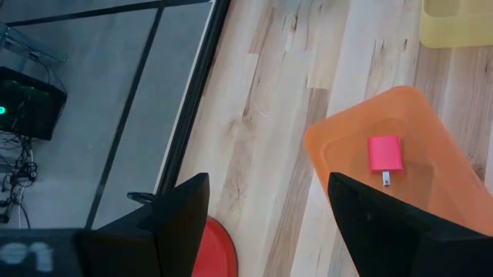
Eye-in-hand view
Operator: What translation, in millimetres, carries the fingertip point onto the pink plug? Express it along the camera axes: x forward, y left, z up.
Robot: (168, -142, 11)
